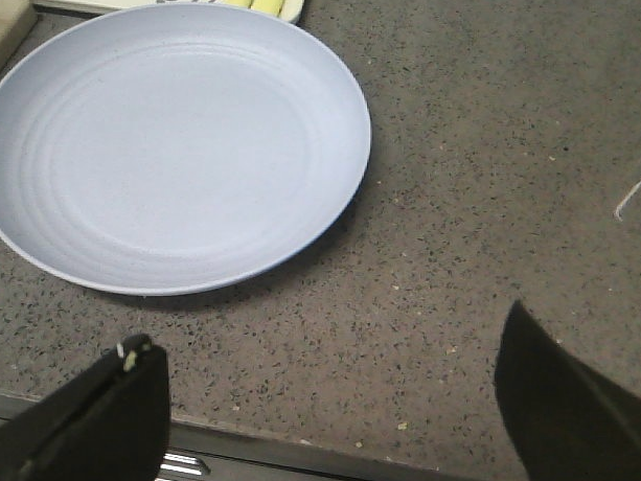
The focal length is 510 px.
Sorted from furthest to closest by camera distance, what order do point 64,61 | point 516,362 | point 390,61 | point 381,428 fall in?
point 390,61 > point 64,61 > point 381,428 > point 516,362

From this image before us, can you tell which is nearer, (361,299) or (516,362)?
(516,362)

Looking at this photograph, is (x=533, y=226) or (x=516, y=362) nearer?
(x=516, y=362)

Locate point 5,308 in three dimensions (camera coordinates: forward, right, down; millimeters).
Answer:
(272, -164, 36)

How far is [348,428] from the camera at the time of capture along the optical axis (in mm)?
248

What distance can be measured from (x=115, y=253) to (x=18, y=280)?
5.2cm

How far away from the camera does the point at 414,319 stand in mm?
279

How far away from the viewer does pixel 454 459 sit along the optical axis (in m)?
0.244

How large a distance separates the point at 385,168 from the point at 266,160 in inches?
3.06

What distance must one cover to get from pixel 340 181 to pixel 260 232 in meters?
0.055

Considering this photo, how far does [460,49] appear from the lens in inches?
15.78

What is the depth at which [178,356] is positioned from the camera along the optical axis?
26.2 centimetres

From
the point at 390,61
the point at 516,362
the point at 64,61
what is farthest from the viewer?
the point at 390,61

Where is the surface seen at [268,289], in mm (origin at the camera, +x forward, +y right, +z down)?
(285, -29, 27)

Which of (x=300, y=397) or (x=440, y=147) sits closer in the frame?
(x=300, y=397)

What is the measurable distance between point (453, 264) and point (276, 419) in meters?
0.131

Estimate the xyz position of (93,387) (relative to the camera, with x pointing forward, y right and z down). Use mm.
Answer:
(89, -39, 25)

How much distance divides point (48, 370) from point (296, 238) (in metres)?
0.138

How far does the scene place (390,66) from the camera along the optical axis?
0.387 m

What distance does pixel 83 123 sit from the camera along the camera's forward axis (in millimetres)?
333

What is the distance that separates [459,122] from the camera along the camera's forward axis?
360 millimetres

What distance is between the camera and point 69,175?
0.313 m

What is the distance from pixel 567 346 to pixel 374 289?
0.344 feet
